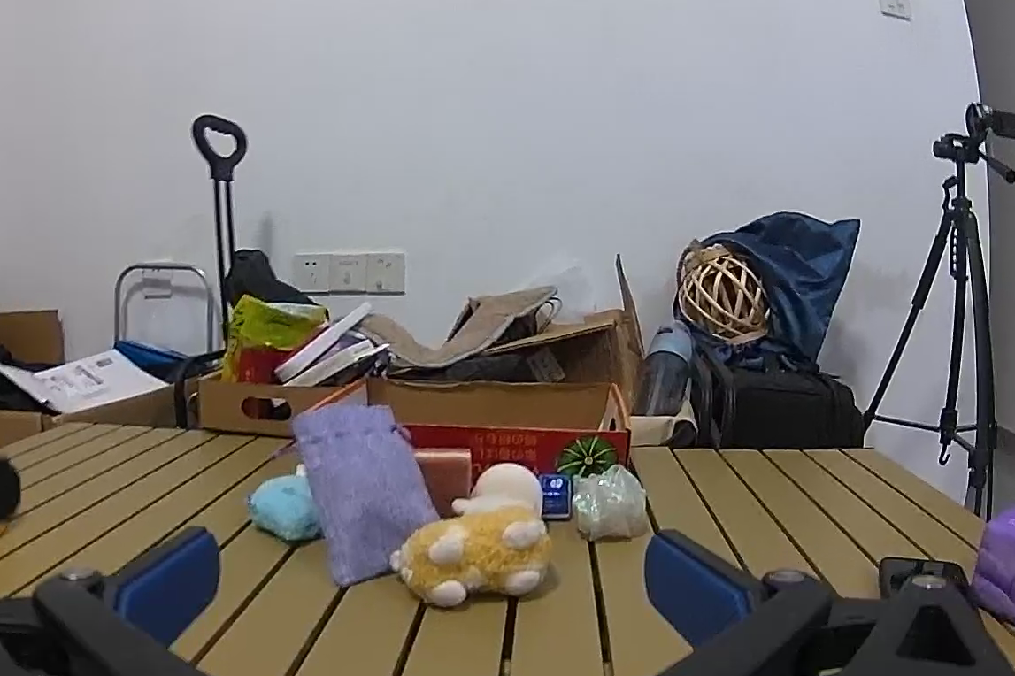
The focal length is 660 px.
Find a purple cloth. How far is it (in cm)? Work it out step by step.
Location: (360, 465)
Opposite edges: (314, 501), (420, 473)
Size in the image = √((420 − 314)² + (501 − 473)²) = 110 px
Actual size ≈ 8.4 cm
Depth = focal length × actual size ÷ size in the image = 660 × 8.4 ÷ 110 = 50.4 cm
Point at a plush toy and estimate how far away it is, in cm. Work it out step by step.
Location: (498, 549)
Opposite edges: (393, 570), (550, 544)
Size in the image = √((550 − 393)² + (570 − 544)²) = 159 px
Actual size ≈ 10.8 cm
Depth = focal length × actual size ÷ size in the image = 660 × 10.8 ÷ 159 = 44.8 cm
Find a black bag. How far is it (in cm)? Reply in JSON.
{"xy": [729, 410], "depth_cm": 77.1}
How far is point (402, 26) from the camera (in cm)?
132.1
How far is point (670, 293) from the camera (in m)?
1.311
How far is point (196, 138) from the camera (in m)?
1.122
